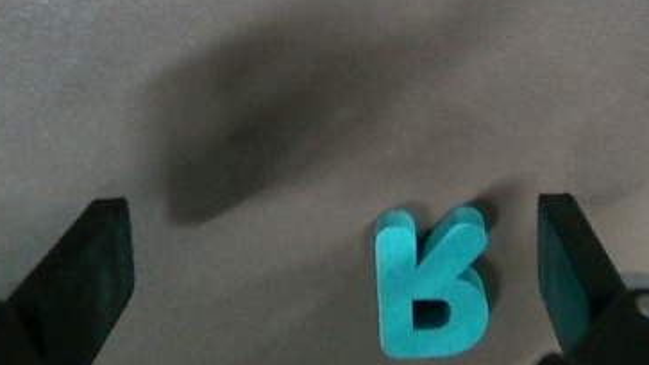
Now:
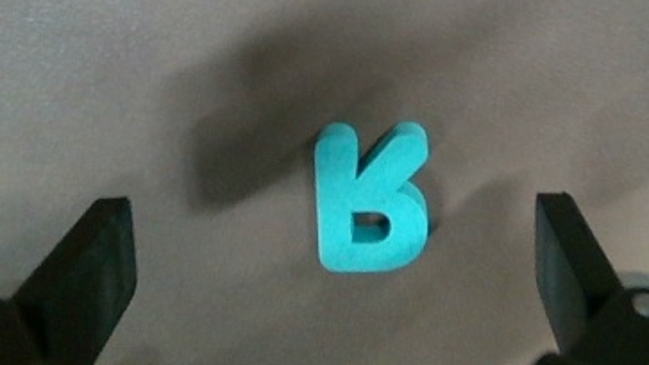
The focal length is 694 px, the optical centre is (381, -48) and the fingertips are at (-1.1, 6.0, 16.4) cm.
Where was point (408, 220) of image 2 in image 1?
[468, 306]
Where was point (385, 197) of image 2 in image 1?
[445, 284]
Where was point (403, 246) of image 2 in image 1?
[464, 330]
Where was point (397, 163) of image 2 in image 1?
[457, 251]
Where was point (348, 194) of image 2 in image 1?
[408, 283]
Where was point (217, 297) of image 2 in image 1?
out of view
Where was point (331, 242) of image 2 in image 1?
[392, 329]
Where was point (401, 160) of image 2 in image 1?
[460, 247]
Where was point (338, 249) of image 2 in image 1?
[399, 336]
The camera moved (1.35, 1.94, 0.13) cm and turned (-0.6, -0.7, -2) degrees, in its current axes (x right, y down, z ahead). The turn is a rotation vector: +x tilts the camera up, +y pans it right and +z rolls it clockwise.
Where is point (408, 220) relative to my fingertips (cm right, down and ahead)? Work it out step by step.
In image 1: (468, 306)
Lens distortion: small
With the camera's turn undone = (468, 306) rotated by (0.6, 0.7, 2) degrees = (464, 300)
Shift in y = 300 - 220 = 80 px
Pixels from centre = 300 - (-48) = 348 px
Depth = (focal length × move down - pixels from centre × move ahead) / shift = (694 × 1.94 - 348 × 0.13) / 80 = (1346.36 - 45.24) / 80 = 1301.12 / 80 = 16.3 cm
Right of the camera = (x - centre x) × depth / focal length = (408 - 381) × 16.3 / 694 = 0.6 cm
Down from the camera = (y - centre y) × depth / focal length = (220 - (-48)) × 16.3 / 694 = 6.3 cm
From the fingertips = (right, down, depth) - fingertips = (0.6, 6.3, 16.3) - (-1.1, 6.0, 16.4) = (1.7, 0.3, -0.1) cm
Would the fingertips close on that exact spot? yes
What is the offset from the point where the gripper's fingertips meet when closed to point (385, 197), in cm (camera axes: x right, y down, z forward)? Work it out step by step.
In image 1: (445, 284)
Lens distortion: small
With the camera's turn undone = (445, 284) rotated by (0.6, 0.7, 2) degrees = (442, 278)
Shift in y = 278 - 197 = 81 px
Pixels from centre = 278 - (-48) = 326 px
Depth = (focal length × move down - pixels from centre × move ahead) / shift = (694 × 1.94 - 326 × 0.13) / 81 = (1346.36 - 42.38) / 81 = 1303.98 / 81 = 16.1 cm
Right of the camera = (x - centre x) × depth / focal length = (385 - 381) × 16.1 / 694 = 0.1 cm
Down from the camera = (y - centre y) × depth / focal length = (197 - (-48)) × 16.1 / 694 = 5.7 cm
From the fingertips = (right, down, depth) - fingertips = (0.1, 5.7, 16.1) - (-1.1, 6.0, 16.4) = (1.2, -0.3, -0.3) cm
Would the fingertips close on that exact spot? yes
